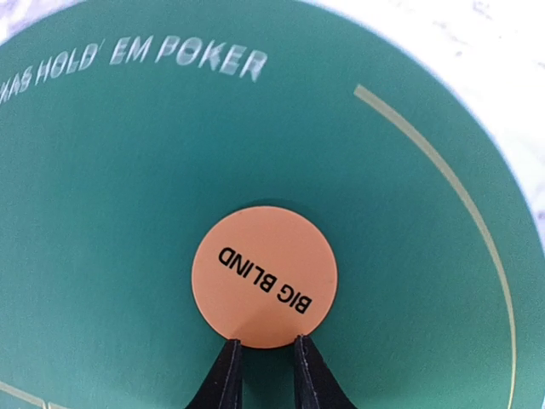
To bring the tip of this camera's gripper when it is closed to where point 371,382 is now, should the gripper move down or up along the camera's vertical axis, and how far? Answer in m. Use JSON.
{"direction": "down", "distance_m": 0.017}

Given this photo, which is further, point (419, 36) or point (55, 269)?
point (419, 36)

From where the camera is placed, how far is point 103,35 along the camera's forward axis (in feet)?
0.37

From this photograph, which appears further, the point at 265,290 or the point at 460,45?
the point at 460,45

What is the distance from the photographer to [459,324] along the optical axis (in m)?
0.10

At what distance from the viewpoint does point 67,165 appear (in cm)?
10.3

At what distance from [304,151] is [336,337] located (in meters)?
0.07

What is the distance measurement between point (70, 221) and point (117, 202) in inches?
0.95

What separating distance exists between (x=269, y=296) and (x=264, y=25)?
0.11 metres

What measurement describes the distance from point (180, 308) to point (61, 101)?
10.6 centimetres

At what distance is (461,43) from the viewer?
0.12 metres

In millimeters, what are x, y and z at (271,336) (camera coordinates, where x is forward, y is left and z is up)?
(90, -2, -44)

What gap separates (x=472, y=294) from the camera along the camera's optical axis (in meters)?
0.10

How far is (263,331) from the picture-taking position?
0.296ft

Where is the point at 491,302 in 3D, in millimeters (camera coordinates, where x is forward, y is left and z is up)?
(98, -100, -44)

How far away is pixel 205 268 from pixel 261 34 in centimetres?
9.8

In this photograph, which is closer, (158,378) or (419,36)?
(158,378)

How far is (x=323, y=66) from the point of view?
0.365 feet

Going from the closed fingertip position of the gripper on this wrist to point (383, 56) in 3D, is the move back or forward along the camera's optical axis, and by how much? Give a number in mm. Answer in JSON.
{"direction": "forward", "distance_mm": 19}

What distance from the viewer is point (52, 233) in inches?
3.90

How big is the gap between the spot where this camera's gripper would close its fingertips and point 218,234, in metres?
0.04

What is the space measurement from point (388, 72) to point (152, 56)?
103 mm

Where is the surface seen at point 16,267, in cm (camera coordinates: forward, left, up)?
(9.6, 11.2, -2.9)

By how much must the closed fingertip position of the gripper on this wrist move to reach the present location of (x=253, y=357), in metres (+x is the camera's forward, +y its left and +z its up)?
(0.001, 0.006, -0.004)

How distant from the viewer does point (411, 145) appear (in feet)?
0.35
